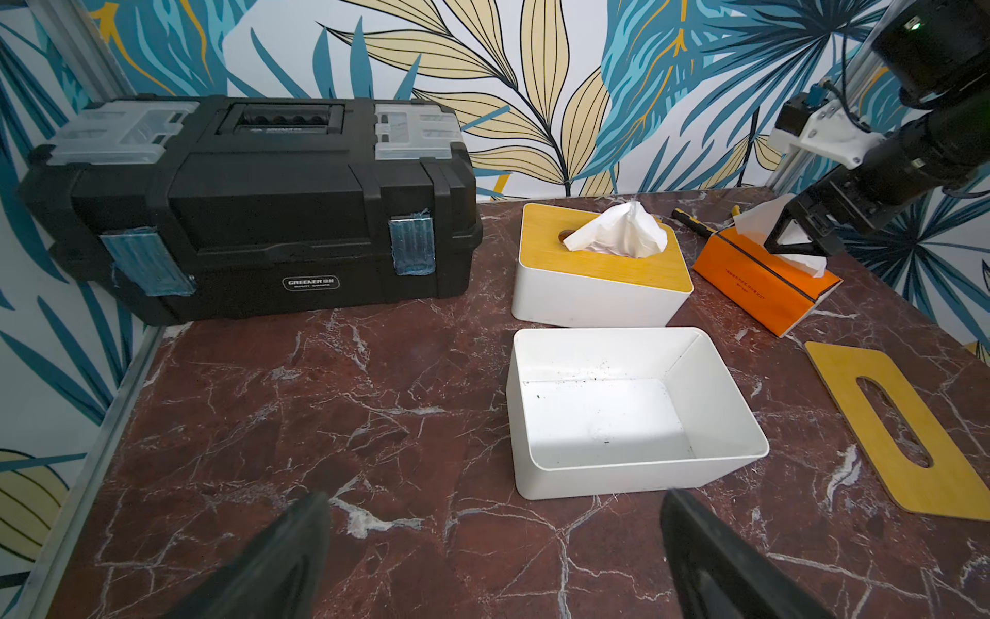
If the toolbox at <225, 207> were dragged vertically to the bottom of the photo, would the bottom-left quarter contain it?
yes
Turning the photo upside down by flipping it top to bottom, on which side would the toolbox at <225, 207> appear, left or right?
left
